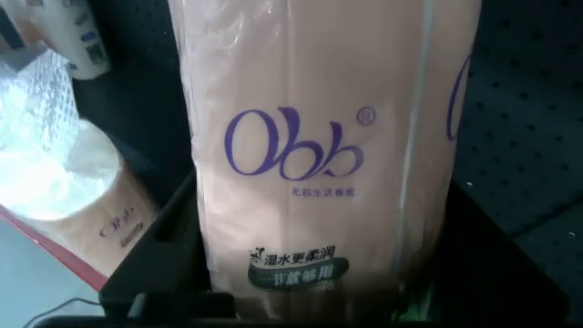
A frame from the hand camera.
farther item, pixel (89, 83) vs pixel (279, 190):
pixel (89, 83)
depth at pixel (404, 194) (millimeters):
69
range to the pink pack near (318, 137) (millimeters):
62
